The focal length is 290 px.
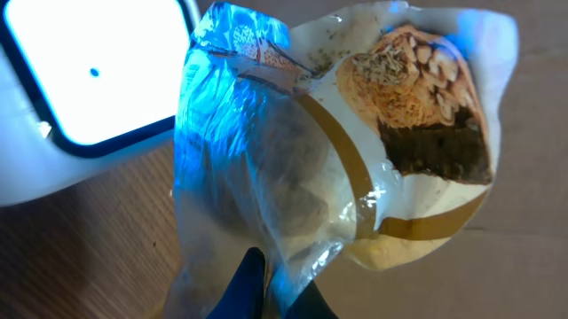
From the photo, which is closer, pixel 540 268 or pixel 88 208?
pixel 88 208

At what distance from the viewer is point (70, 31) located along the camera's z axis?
0.12 m

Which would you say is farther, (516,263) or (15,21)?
(516,263)

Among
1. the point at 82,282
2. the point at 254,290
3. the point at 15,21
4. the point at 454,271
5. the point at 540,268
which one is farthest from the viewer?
the point at 454,271

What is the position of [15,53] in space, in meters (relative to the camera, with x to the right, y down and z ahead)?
(-0.097, -0.038, 0.104)

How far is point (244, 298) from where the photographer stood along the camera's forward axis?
6.3 centimetres

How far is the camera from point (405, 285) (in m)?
0.31

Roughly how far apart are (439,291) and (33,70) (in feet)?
1.20

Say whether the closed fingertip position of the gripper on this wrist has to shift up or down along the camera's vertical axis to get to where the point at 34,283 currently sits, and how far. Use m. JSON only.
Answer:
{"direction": "down", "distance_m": 0.034}

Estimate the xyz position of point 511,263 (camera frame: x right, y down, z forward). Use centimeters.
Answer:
(20.3, 9.3, 25.1)

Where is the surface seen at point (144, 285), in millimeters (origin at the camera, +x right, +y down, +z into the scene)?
(-107, 100, 222)

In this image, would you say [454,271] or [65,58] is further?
[454,271]

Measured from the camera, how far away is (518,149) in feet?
0.65

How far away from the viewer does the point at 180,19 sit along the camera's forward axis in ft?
0.50

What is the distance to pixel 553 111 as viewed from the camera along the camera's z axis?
178 mm

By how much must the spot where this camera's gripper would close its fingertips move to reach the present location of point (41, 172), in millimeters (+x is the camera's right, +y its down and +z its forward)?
(-101, -29, 26)

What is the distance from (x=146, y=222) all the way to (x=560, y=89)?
0.968ft

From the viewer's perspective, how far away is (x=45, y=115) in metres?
0.11

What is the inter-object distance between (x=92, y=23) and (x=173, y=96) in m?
0.05

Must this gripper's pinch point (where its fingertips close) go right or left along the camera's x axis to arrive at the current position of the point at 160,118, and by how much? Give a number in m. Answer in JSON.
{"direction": "left", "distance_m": 0.063}

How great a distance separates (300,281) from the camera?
0.07 metres

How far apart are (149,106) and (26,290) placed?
0.399 feet

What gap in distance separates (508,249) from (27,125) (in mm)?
334

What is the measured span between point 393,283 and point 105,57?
333 mm

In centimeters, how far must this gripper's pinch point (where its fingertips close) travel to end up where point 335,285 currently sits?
28.5

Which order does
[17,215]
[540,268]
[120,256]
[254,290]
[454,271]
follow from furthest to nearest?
[454,271] → [540,268] → [120,256] → [17,215] → [254,290]

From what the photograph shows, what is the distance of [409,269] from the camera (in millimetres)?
296
